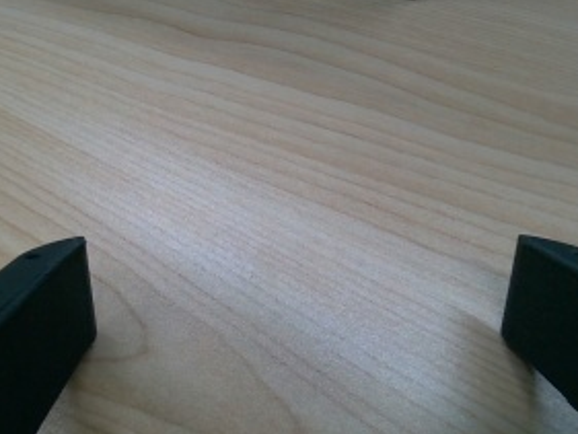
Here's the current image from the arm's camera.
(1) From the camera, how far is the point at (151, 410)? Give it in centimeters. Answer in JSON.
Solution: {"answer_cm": 12}
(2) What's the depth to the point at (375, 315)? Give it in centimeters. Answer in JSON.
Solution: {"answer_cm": 14}
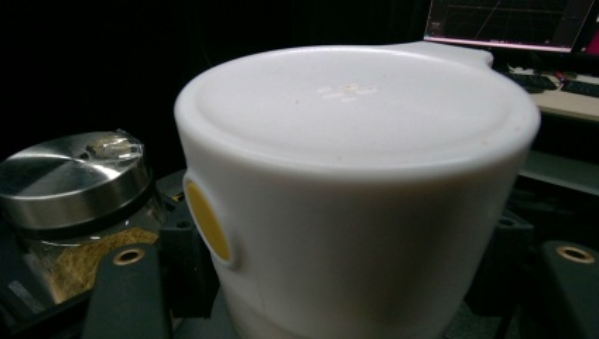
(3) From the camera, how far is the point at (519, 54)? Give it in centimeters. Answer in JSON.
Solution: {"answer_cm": 155}
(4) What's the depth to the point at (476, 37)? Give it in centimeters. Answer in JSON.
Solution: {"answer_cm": 159}
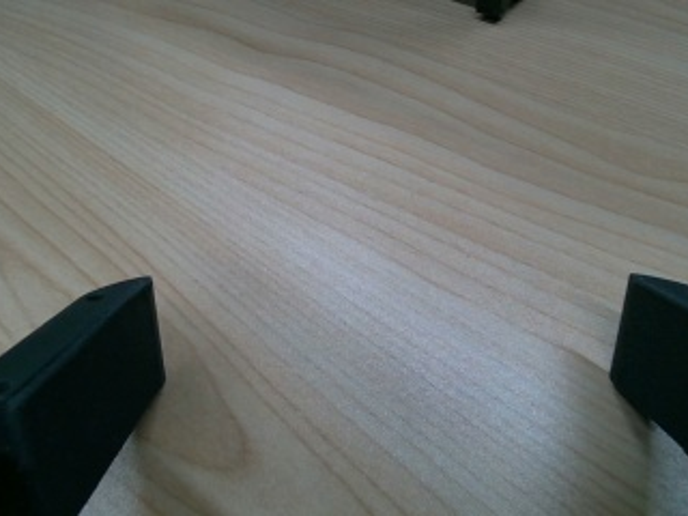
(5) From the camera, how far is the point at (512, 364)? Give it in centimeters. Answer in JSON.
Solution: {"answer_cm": 14}
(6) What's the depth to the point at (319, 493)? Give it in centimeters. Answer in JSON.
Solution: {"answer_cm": 12}
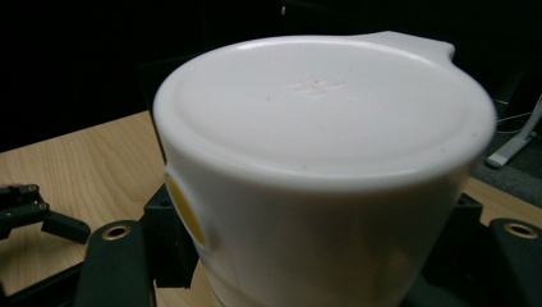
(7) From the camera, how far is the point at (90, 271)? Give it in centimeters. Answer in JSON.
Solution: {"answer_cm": 6}
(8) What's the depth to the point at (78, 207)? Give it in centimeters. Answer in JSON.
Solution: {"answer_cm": 31}
